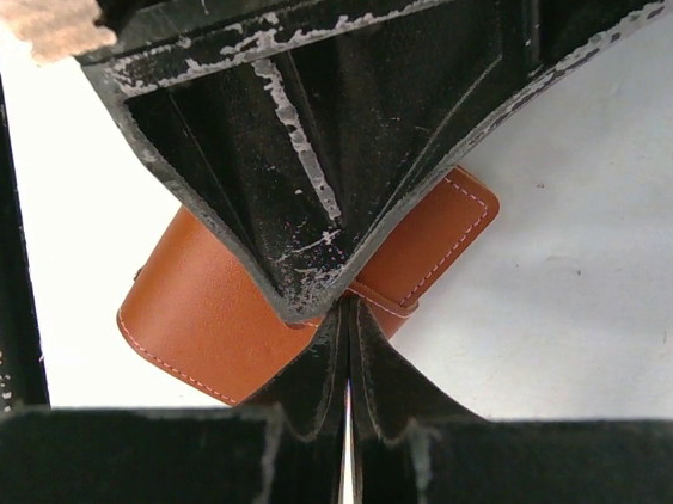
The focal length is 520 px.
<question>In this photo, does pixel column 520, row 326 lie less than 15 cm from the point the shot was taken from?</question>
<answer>nope</answer>
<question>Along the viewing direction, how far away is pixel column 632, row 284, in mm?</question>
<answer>174 mm</answer>
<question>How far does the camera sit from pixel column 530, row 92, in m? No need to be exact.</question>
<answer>0.08 m</answer>
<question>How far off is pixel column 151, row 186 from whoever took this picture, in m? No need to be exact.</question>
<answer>0.16 m</answer>
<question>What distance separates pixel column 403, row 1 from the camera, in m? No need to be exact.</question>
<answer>0.06 m</answer>
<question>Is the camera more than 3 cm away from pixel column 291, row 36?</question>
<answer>yep</answer>
